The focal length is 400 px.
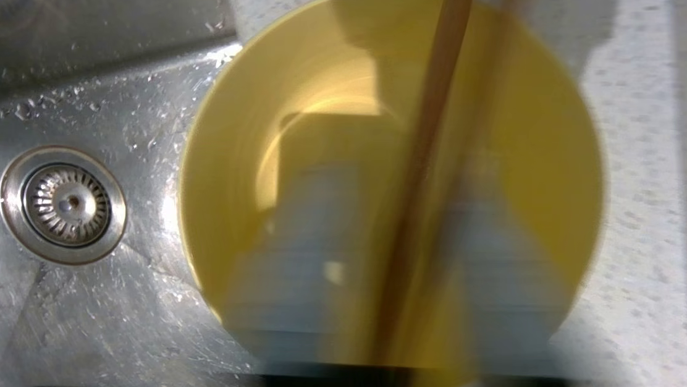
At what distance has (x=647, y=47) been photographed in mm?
156

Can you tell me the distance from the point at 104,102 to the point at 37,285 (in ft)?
0.673

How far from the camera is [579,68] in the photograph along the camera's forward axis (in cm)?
16.0

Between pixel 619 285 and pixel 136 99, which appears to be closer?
pixel 619 285

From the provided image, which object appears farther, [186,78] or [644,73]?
[186,78]

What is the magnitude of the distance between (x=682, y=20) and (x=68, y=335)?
548 millimetres

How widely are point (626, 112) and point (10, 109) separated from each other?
477 mm

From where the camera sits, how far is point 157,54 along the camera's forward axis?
364mm

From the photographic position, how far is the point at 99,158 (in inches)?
15.28

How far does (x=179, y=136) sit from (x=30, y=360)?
0.978ft

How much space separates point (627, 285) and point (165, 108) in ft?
1.236

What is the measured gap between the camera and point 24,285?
41.4cm

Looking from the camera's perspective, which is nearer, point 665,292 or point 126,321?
point 665,292

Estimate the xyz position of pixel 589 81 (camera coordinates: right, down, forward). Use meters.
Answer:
(0.101, -0.046, 0.161)

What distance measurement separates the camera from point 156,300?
1.370ft

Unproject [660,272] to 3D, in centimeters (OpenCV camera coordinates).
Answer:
(13.6, 3.4, 16.5)

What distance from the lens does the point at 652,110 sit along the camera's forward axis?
0.521ft

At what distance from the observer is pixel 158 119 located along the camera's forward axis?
38.0 centimetres

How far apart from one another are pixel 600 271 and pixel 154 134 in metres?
0.372

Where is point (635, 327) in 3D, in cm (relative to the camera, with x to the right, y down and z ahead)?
(12.8, 5.9, 16.8)

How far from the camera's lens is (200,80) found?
1.220 feet
